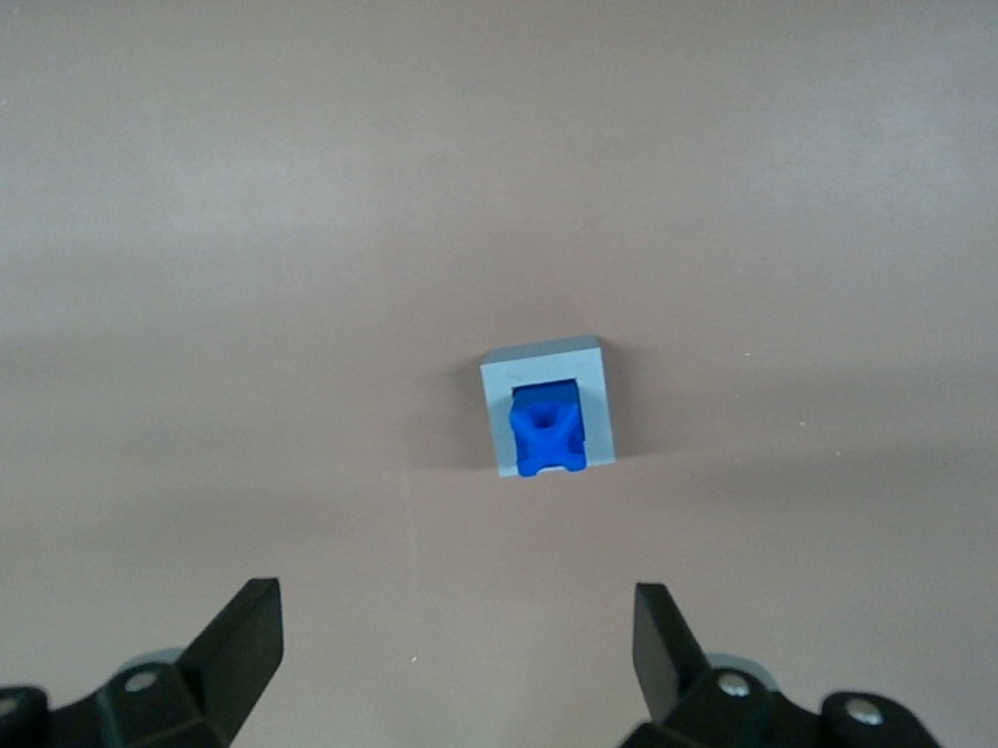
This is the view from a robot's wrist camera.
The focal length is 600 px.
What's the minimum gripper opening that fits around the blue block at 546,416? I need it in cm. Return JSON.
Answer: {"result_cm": 4.6}
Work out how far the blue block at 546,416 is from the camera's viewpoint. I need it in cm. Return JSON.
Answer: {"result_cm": 40.7}
